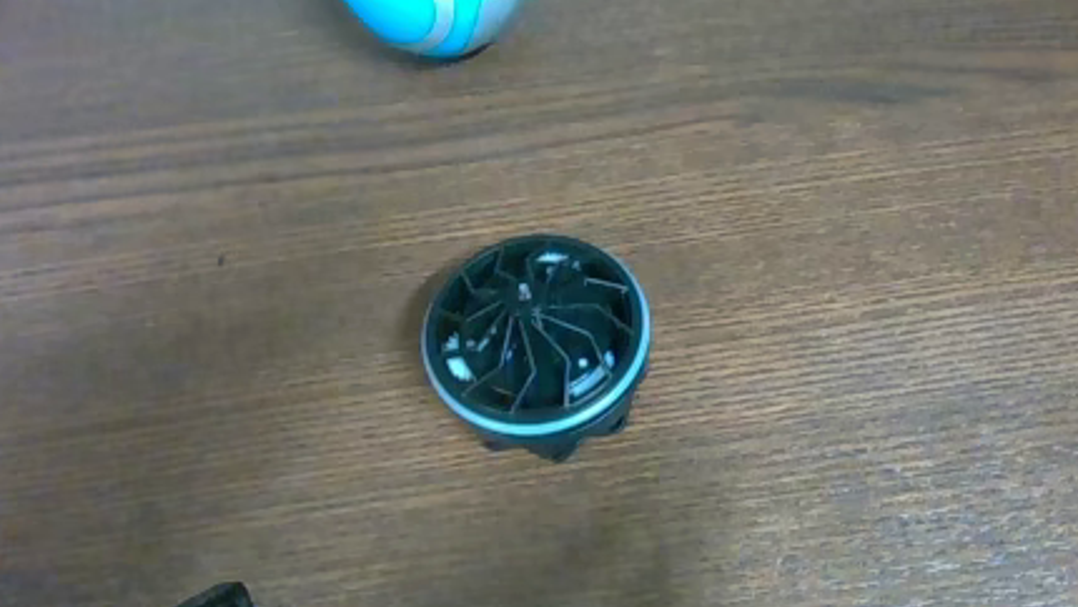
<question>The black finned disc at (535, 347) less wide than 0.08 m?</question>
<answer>yes</answer>
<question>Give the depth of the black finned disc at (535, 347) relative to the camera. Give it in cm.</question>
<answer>I'd say 18 cm.</answer>
